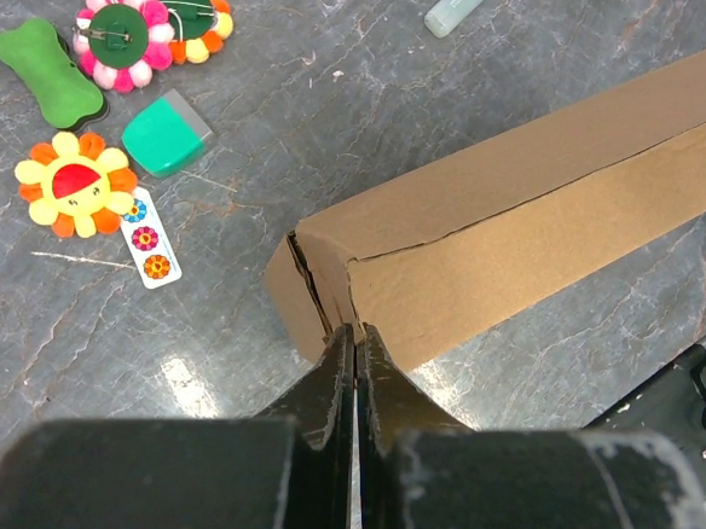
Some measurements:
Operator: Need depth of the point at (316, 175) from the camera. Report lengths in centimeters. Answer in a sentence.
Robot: The range from the camera to the point at (316, 175) is 36.4 centimeters.
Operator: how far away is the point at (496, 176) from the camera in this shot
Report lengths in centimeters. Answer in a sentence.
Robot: Along the camera's viewing axis, the point at (496, 176) is 18.5 centimeters out.
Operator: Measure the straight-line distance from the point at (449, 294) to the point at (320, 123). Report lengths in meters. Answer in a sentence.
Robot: As the crow flies, the point at (449, 294) to the point at (320, 123) is 0.230 meters.
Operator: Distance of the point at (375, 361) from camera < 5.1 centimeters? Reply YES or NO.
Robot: NO
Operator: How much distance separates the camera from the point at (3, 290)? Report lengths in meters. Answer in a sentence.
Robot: From the viewpoint of this photo, the point at (3, 290) is 0.319 meters away.
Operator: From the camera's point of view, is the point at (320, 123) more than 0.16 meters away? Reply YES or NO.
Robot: YES
